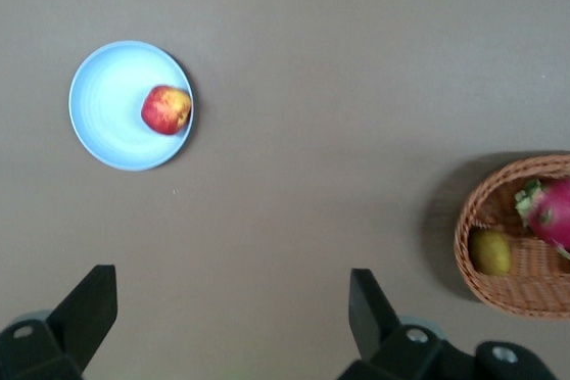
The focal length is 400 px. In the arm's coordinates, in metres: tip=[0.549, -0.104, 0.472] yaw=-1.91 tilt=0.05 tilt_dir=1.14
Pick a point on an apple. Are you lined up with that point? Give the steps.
Apple: at (168, 105)
Where the gripper would land: (266, 155)
Gap right in the picture ≈ -0.138 m
Gap up in the picture ≈ 0.083 m
Picture right, in the arm's axes = (cos(yaw), sin(yaw)) = (cos(-1.91), sin(-1.91)) = (-0.333, -0.943)
Picture up, in the arm's axes = (-sin(yaw), cos(yaw)) = (0.943, -0.333)
Move = gap right · picture right + gap up · picture up = -0.138 · (-0.333, -0.943) + 0.083 · (0.943, -0.333) = (0.124, 0.102) m
Goal = tip + move = (0.549, -0.104) + (0.124, 0.102) = (0.673, -0.002) m
Distance to move = √(0.124² + 0.102²) = 0.161 m
Lined up (within 0.02 m)? 0.161 ≥ 0.02, so no
